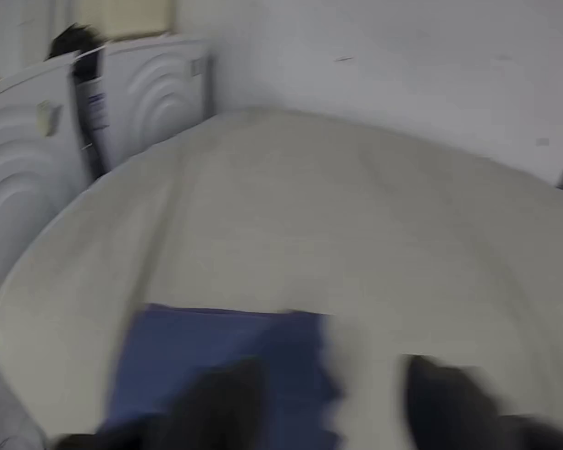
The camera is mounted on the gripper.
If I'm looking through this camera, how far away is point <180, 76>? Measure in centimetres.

89.9 cm

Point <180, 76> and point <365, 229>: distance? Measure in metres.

0.943 m

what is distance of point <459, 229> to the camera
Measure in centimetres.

43.1 cm

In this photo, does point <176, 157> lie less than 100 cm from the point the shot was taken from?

yep

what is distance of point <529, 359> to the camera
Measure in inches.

8.3 in

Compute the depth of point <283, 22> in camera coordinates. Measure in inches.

36.6 in

